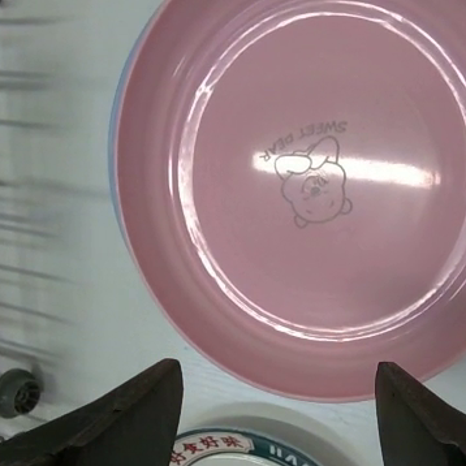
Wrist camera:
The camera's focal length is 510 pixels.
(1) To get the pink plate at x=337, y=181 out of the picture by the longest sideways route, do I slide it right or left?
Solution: Left
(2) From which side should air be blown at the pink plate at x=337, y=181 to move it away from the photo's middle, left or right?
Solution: Left
